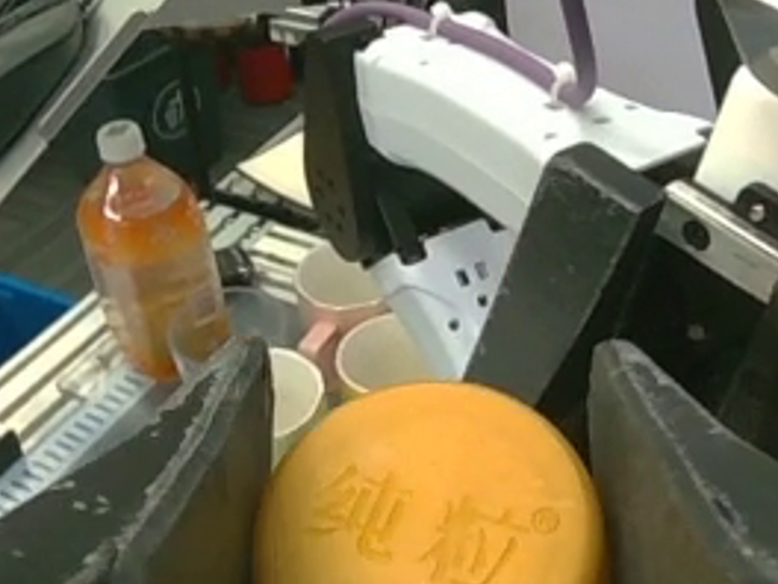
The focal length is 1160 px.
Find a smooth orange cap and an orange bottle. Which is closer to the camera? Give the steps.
Smooth orange cap: at (428, 532), depth ≈ 11.6 cm
Orange bottle: at (139, 216), depth ≈ 81.8 cm
Compare the depths: 11.6 < 81.8
Closer: smooth orange cap
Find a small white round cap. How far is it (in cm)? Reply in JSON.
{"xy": [122, 143], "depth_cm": 81.9}
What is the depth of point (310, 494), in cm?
12.0
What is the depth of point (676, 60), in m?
0.73
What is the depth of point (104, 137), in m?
0.81
